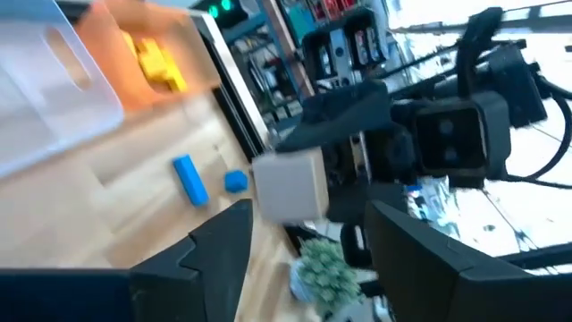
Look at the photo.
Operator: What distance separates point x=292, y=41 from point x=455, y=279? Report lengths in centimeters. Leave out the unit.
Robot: 160.4
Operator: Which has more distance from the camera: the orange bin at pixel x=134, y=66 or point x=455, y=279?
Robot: orange bin at pixel x=134, y=66
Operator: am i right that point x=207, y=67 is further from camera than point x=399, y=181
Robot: yep
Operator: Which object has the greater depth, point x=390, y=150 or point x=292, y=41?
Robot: point x=292, y=41
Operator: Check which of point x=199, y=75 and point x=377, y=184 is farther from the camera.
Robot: point x=199, y=75
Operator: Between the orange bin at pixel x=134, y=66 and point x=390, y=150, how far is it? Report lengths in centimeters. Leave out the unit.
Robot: 29.2
